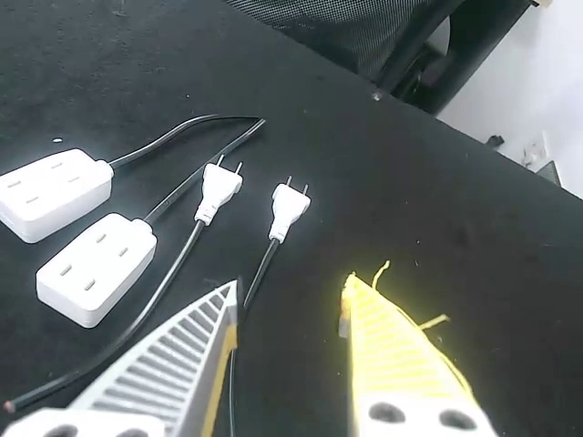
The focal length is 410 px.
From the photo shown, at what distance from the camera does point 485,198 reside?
0.36 meters

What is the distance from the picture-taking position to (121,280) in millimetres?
182

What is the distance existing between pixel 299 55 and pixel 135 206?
0.772ft

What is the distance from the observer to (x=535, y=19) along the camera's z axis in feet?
3.26

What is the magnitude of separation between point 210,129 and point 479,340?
223mm

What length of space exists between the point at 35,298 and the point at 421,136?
0.33 meters

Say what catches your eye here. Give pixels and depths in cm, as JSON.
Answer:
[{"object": "inner socket", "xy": [96, 268], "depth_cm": 17.9}, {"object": "outer socket", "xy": [50, 191], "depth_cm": 19.4}]

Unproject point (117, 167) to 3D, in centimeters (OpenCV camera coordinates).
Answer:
(-9.4, -2.6, 23.7)

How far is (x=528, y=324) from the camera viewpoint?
0.29m

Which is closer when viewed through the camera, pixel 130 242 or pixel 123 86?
pixel 130 242

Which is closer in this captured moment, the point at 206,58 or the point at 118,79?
the point at 118,79

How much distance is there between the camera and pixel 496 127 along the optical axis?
3.805ft

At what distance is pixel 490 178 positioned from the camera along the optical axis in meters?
0.38

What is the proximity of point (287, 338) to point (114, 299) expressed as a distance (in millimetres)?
88

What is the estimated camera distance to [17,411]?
15.7 cm

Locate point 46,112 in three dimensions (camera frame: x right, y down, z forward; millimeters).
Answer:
(-137, -59, 244)

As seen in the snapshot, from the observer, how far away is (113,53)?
11.56 inches

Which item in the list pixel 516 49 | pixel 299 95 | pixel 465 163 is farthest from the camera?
pixel 516 49
